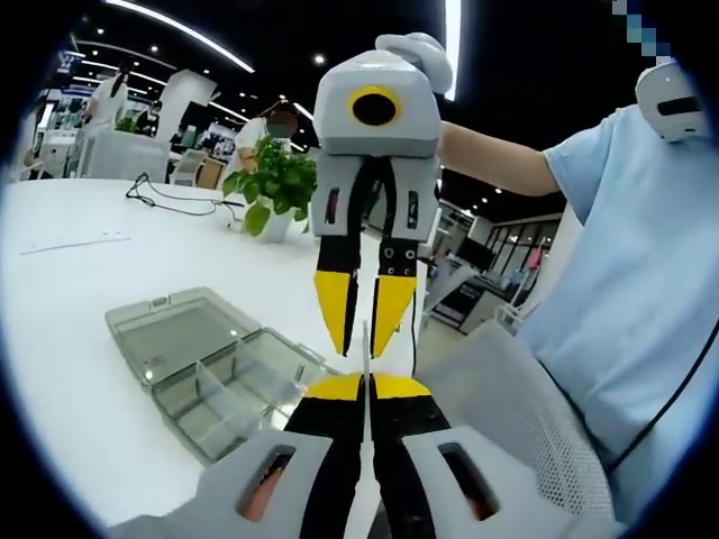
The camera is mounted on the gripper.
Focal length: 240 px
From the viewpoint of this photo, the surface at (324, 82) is 9 centimetres away.
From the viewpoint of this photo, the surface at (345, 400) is 8 centimetres away.
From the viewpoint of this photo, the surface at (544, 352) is 20 centimetres away.
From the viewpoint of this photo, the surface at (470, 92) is 215 centimetres away.
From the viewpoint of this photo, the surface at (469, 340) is 33 centimetres away.
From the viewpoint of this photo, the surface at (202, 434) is 12 centimetres away.
